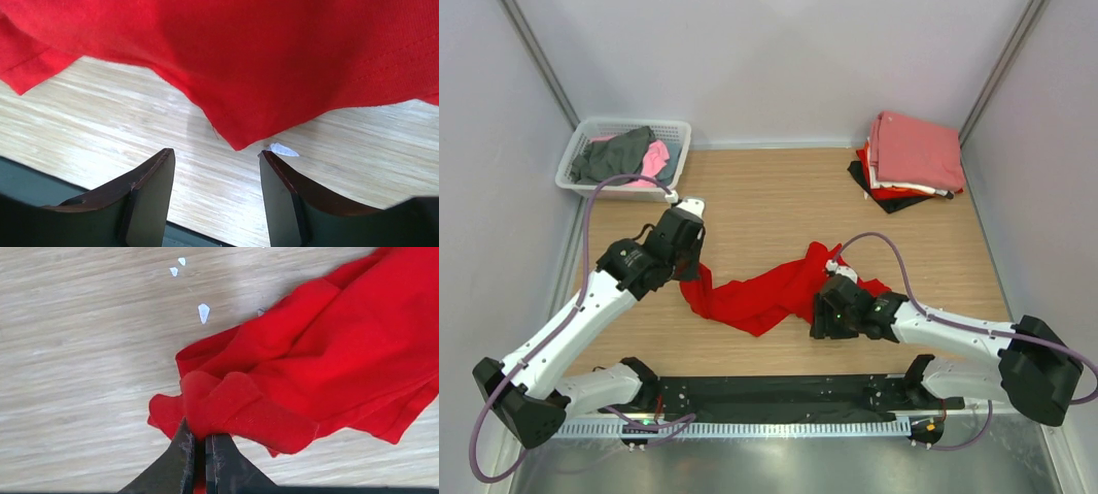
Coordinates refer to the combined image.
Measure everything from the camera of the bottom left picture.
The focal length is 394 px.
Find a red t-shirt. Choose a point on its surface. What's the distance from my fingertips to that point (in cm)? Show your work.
Where the fingertips would meet: pixel (204, 427), depth ~ 14.9 cm
Red t-shirt: pixel (352, 352), depth ~ 30.3 cm
Ahead = object depth - fingertip depth = 30.3 - 14.9 = 15.4 cm
Right of the fingertips ~ 11.1 cm
Down from the fingertips ~ -3.9 cm
Total distance = sqrt(ahead**2 + right**2 + down**2) = sqrt(15.4**2 + 11.1**2 + (-3.9)**2) = 19.4 cm
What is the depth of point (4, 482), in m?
0.36
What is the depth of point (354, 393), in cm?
31.1
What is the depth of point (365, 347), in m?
0.30
